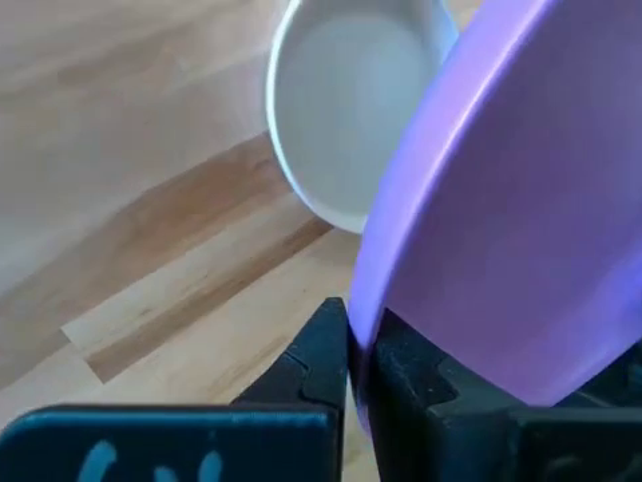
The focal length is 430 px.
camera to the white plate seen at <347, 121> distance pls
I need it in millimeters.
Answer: Approx. 315 mm.
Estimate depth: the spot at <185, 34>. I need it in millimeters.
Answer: Approx. 238 mm.
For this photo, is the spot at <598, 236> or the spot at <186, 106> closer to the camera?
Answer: The spot at <598, 236>.
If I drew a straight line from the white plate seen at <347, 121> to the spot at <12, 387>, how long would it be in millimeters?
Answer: Approx. 260 mm.
